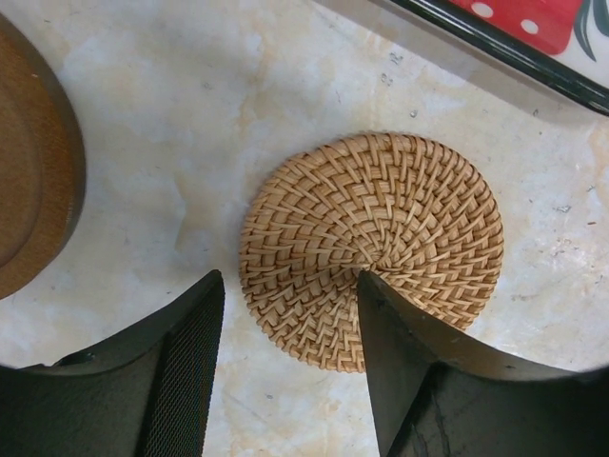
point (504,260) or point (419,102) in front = point (419,102)
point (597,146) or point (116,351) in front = point (116,351)
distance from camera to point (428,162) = 14.3 centimeters
